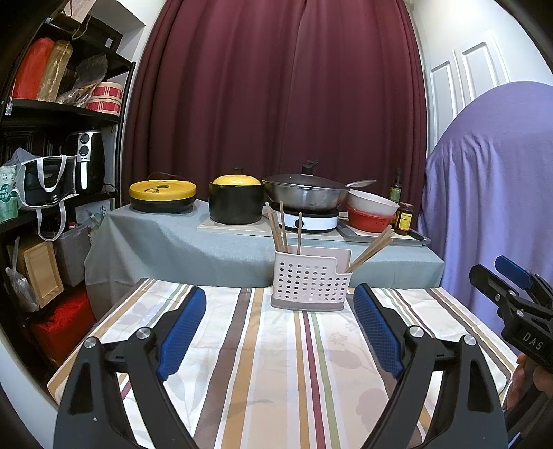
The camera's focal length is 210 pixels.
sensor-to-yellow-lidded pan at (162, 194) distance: 26.7 inches
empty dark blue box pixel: Empty dark blue box not visible
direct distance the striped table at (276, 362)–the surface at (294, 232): 18.4 inches
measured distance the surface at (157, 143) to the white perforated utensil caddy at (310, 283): 44.4 inches
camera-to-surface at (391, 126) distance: 38.8 inches
